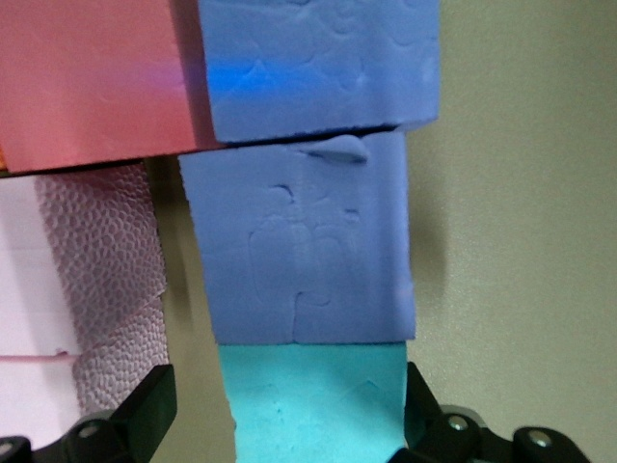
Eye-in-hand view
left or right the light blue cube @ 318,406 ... Right
